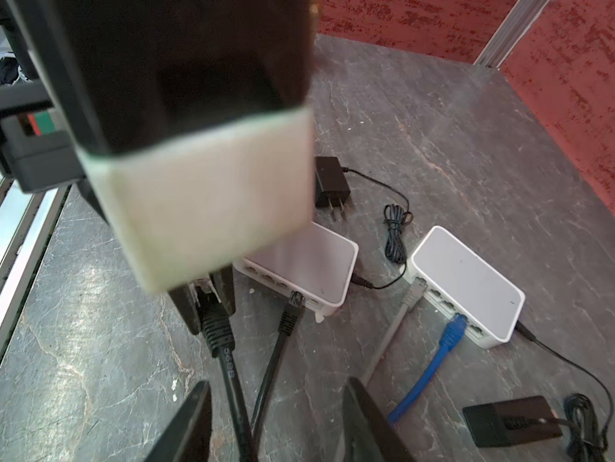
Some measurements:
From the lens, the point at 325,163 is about 34.3 cm away.
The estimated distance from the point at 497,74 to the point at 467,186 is 38.3 cm.
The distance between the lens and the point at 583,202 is 49.2 cm.
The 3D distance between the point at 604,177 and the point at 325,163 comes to 48.5 cm.
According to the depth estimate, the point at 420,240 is 33.3 cm from the camera.
